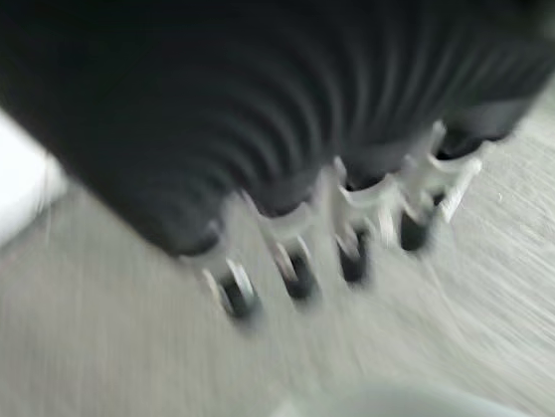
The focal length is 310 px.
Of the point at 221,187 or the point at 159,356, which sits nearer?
the point at 221,187

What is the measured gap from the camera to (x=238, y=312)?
128mm

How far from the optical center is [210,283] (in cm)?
10.9

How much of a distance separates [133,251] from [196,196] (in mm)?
558

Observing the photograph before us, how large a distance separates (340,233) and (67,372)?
0.575m

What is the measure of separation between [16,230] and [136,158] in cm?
62.7

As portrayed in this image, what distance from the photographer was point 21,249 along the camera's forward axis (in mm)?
526

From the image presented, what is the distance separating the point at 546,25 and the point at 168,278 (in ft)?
1.948

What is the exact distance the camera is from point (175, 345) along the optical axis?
0.549 metres

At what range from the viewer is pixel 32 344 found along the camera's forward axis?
501 millimetres

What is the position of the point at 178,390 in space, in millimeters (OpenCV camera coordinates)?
(-174, 321, 537)

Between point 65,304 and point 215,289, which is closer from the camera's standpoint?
point 215,289

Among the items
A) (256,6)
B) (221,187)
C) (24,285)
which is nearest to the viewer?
(256,6)

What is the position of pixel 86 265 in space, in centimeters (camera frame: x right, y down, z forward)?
(-32.2, 9.7, 54.3)

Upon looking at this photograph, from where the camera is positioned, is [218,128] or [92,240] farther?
[92,240]

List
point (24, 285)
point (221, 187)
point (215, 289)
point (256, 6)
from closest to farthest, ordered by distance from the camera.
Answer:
point (256, 6)
point (221, 187)
point (215, 289)
point (24, 285)

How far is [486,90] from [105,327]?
24.26 inches

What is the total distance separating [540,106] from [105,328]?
4.101 ft

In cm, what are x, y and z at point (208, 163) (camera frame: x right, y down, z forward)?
(-1.3, -0.8, 5.9)

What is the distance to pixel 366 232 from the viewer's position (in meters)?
0.142

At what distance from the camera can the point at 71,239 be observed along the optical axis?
1.792 feet

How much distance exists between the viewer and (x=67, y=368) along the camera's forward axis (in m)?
0.505

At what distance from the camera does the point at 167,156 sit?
0.175 ft
